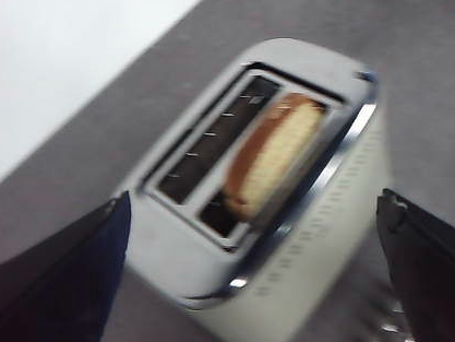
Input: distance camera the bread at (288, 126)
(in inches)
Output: The estimated depth of the bread at (288, 126) from the camera is 15.1 inches.
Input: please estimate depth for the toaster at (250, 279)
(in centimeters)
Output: The distance between the lens and the toaster at (250, 279) is 36.1 centimeters.
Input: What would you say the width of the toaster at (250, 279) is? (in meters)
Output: To fit around the toaster at (250, 279), the fingers should spread 0.253 meters.
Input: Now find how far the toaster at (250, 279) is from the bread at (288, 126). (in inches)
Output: The Euclidean distance from the bread at (288, 126) to the toaster at (250, 279) measures 4.6 inches.
